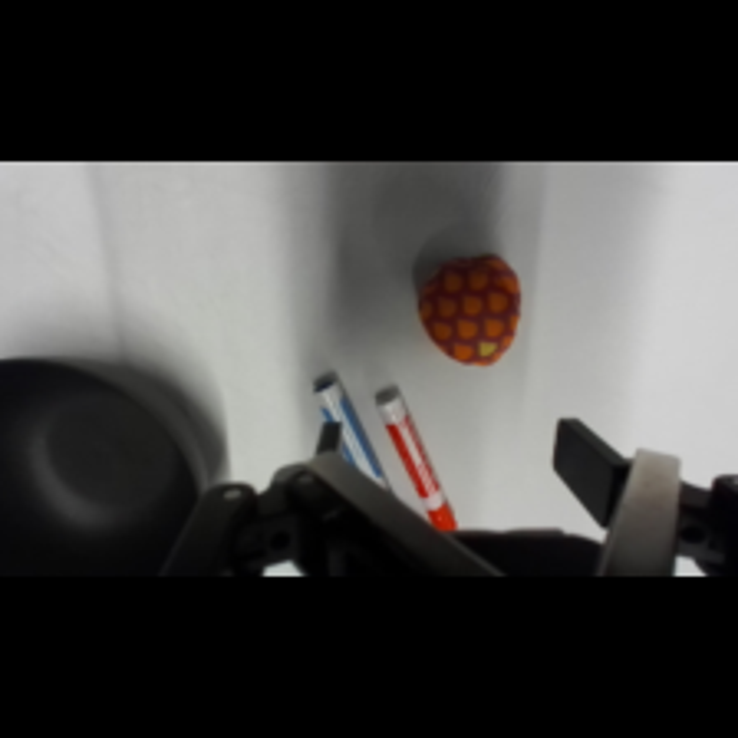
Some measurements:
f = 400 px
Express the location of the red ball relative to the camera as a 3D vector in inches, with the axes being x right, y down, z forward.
(2.1, -1.4, 8.6)
